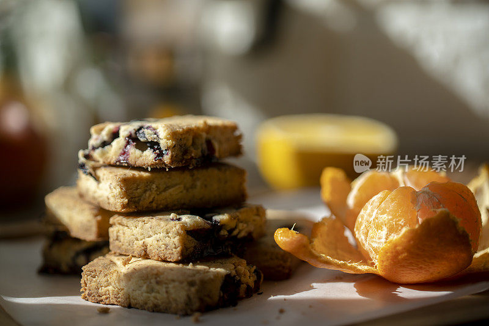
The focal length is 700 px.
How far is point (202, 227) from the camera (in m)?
0.282
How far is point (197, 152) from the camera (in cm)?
29.8
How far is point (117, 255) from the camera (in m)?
0.296
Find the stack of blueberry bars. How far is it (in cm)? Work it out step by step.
Pixel: (162, 220)
Endpoints: (46, 198), (305, 227)
Size in pixels = √((305 - 46)² + (227 - 198)²) = 261 px
Physical size ≈ 11.0 cm
Depth = focal length · physical size / size in pixels = 700 · 11.0 / 261 = 29.5 cm
